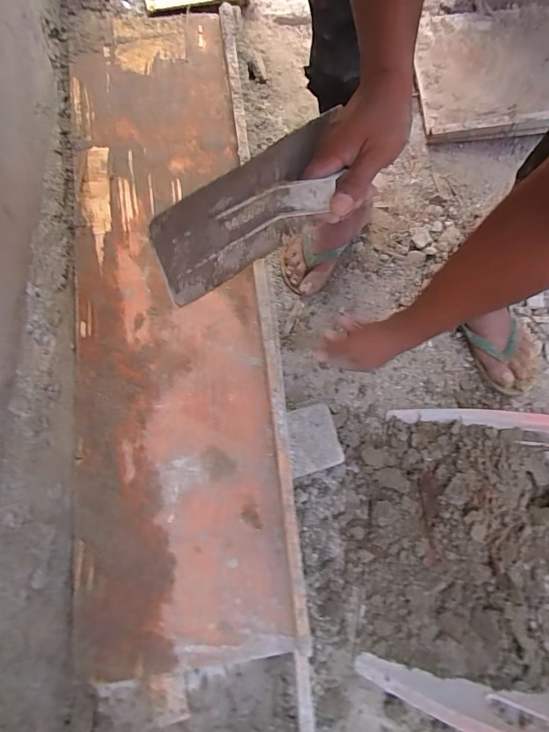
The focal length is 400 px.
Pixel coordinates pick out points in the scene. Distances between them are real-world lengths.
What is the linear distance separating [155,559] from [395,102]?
61.4 centimetres

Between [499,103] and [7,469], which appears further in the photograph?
[499,103]

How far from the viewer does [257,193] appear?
0.361m

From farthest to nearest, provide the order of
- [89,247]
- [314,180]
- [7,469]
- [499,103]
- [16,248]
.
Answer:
[499,103] → [89,247] → [16,248] → [7,469] → [314,180]

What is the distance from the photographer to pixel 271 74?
0.817 metres

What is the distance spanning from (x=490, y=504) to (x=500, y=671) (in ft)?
0.730

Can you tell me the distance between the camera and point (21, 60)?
62.4cm

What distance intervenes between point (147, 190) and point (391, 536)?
2.295ft

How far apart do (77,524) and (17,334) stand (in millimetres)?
277

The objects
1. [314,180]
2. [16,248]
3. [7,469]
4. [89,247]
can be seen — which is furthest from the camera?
[89,247]

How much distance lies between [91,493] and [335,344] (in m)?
0.409

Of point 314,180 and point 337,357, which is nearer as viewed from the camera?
point 314,180

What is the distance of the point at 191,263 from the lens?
1.074 ft

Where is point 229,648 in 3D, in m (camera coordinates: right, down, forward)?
(-0.057, 0.368, 0.554)

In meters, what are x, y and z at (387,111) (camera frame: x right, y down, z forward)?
(0.101, -0.229, 0.346)

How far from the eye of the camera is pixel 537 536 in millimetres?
609

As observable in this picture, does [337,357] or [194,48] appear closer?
[337,357]

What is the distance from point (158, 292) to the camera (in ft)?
2.162

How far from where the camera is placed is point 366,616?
0.618 m

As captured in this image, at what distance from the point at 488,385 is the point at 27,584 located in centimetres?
74.8

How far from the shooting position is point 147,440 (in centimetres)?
61.1

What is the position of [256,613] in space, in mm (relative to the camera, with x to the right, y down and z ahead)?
(-22, 324, 556)

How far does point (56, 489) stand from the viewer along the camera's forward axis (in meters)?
0.575
